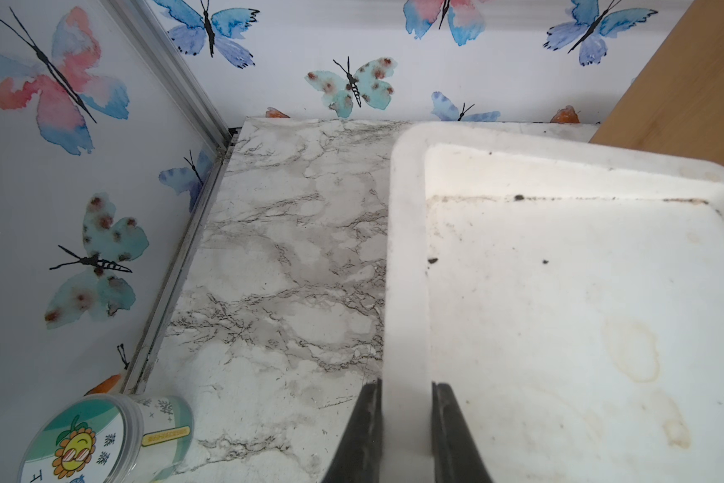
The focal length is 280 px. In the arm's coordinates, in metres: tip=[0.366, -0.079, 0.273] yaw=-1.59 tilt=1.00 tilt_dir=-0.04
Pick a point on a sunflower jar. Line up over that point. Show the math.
Sunflower jar: at (102, 438)
Spot straight below the gripper: (402, 395)
Gap right in the picture ≈ -0.249 m
Gap up in the picture ≈ -0.022 m
Picture right, in the arm's axes = (cos(yaw), sin(yaw)) = (cos(-1.59), sin(-1.59)) = (-0.019, -1.000)
Picture up, in the arm's axes = (-sin(yaw), cos(yaw)) = (1.000, -0.019)
Move = gap right * picture right + gap up * picture up = -0.249 * (-0.019, -1.000) + (-0.022) * (1.000, -0.019) = (-0.017, 0.249) m
New position = tip + move = (0.366, -0.079) + (-0.017, 0.249) = (0.349, 0.170) m
Length of the move = sqrt((-0.017)^2 + 0.249^2) = 0.250 m
Already lined up (within 0.02 m)? 0.250 >= 0.02, so no
